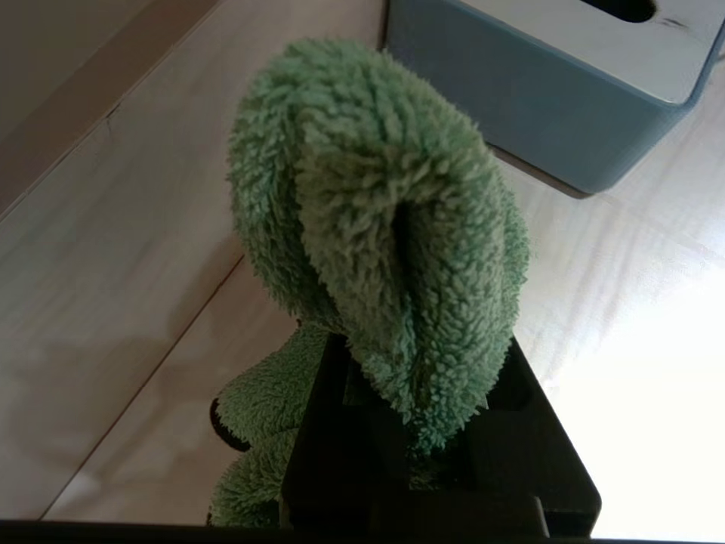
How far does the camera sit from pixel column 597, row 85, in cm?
From the viewpoint of this photo, pixel column 597, row 85 is 23.8 cm away.

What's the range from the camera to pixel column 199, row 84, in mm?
Measured from the camera, pixel column 199, row 84 is 168 mm away.

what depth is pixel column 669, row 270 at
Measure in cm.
Pixel column 669, row 270 has a depth from the camera of 29.8 cm.

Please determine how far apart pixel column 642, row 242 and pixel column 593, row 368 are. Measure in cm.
The estimated distance from pixel column 593, row 368 to pixel column 642, row 242 is 9.0 cm.

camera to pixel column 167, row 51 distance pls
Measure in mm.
Pixel column 167, row 51 appears at a camera distance of 149 mm.

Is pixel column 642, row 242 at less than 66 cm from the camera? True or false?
True

